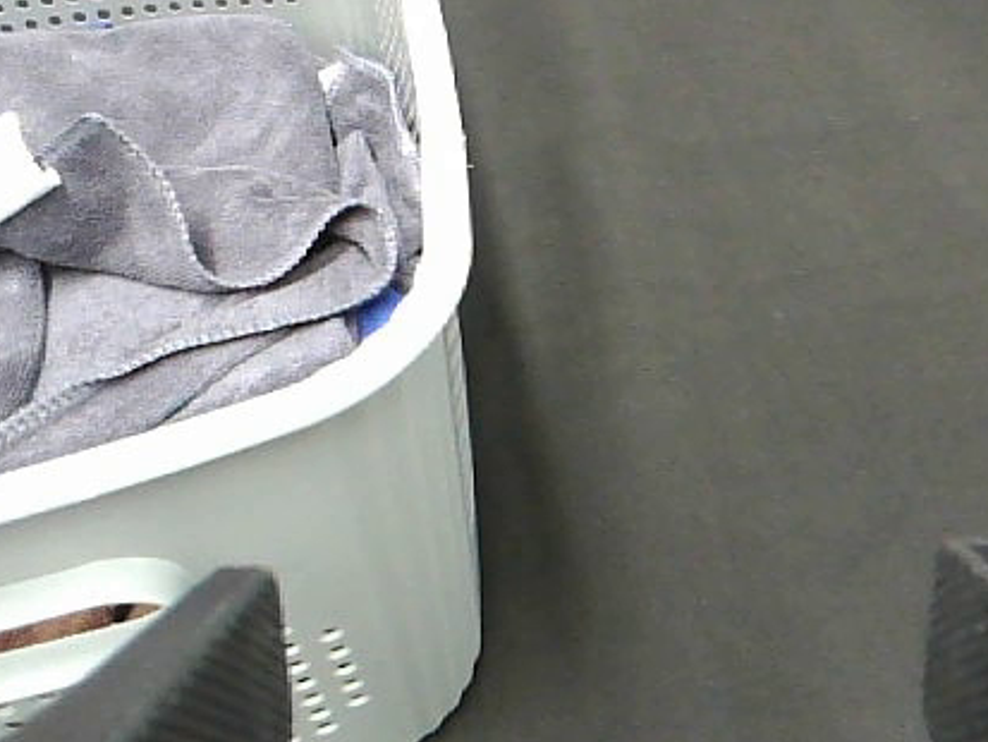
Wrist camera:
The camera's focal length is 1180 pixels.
1. Suppose the image is cut down the middle and the two halves trade places. Would the small white tag at (x=5, y=161) then sit in the right-hand half?
Yes.
2. Which vertical rule-of-thirds line is the small white tag at (x=5, y=161) farther from: right or left?
Right.
